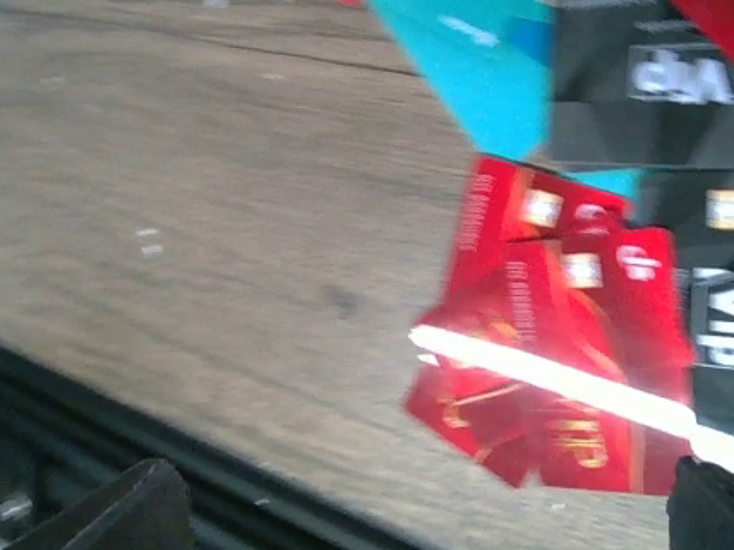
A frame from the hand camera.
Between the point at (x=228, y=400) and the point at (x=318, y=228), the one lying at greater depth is the point at (x=228, y=400).
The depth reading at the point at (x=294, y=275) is 27.9 cm.
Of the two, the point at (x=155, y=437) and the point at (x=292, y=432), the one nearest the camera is the point at (x=292, y=432).
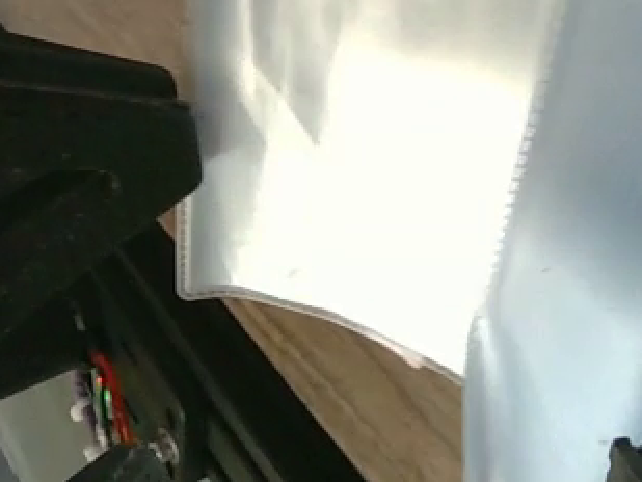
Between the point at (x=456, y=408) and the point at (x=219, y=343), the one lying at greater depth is the point at (x=219, y=343).
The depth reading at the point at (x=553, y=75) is 9.9 cm.
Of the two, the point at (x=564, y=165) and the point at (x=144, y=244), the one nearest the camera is the point at (x=564, y=165).
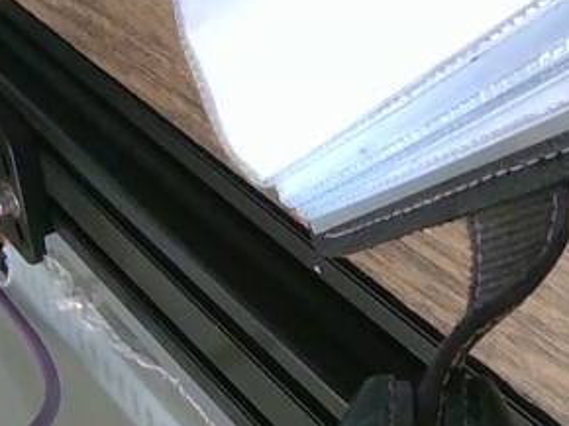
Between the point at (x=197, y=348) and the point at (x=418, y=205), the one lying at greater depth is the point at (x=197, y=348).
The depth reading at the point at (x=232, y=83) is 13.1 cm.
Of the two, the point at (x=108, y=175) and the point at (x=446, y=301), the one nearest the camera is the point at (x=446, y=301).
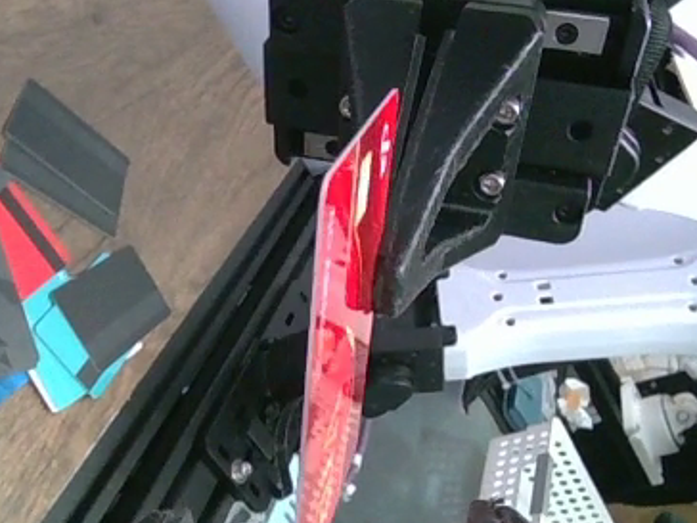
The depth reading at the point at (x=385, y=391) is 47.3 cm.
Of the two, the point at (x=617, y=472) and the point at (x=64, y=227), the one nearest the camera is the point at (x=64, y=227).
